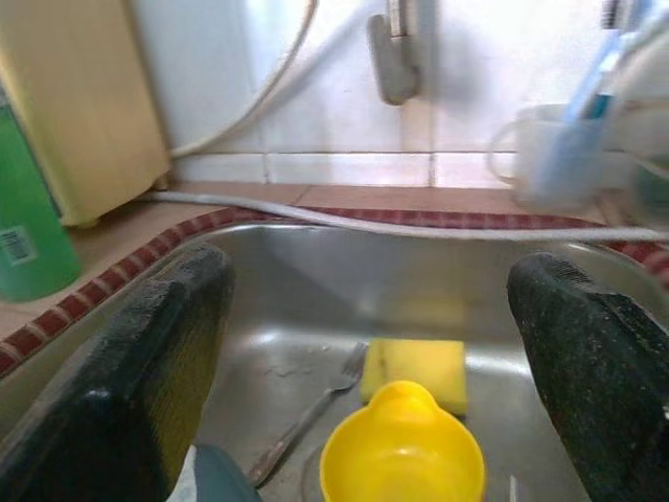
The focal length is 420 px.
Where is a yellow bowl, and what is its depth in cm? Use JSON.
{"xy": [400, 449], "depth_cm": 31.7}
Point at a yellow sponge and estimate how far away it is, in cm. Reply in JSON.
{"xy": [433, 363], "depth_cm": 39.4}
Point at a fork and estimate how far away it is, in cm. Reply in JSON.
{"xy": [342, 382], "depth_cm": 42.3}
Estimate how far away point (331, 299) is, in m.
0.436
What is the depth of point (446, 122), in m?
0.411
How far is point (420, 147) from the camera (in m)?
0.430
